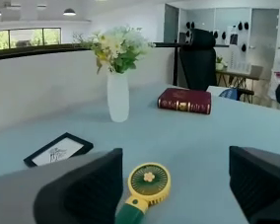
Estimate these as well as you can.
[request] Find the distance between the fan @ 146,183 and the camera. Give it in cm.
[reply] 27.3
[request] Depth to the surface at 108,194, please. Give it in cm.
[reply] 8.2
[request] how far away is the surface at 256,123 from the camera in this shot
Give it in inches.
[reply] 17.6
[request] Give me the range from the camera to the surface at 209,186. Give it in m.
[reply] 0.283
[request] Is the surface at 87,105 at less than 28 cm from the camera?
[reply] No
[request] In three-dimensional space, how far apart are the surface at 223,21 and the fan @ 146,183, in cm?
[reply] 498.5
